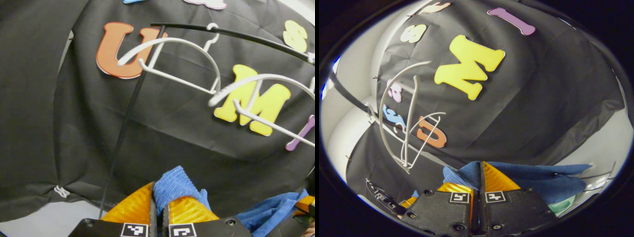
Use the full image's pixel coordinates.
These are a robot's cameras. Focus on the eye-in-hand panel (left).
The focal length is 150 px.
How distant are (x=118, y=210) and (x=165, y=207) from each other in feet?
0.109

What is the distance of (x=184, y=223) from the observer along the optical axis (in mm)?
70

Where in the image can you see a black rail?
[285,49]

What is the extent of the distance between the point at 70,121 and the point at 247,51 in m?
0.944

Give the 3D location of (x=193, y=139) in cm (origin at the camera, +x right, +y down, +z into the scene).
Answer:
(15.2, 10.4, 62.1)

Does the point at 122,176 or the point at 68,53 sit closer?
the point at 68,53

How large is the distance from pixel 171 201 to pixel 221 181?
68.1cm

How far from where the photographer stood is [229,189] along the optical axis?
64.1 centimetres

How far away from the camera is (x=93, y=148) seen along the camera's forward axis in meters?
0.759

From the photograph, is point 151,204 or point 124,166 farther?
point 124,166

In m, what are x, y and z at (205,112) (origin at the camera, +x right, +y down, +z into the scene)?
(0.200, -0.027, 0.597)

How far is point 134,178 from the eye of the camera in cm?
72.7

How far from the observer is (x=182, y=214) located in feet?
0.265

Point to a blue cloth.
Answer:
(175, 183)

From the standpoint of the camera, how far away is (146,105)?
62.4 centimetres

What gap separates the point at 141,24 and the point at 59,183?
1.210m

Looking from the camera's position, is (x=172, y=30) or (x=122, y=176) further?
(x=122, y=176)

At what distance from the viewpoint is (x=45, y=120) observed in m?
0.599

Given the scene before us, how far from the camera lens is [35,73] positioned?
18.72 inches
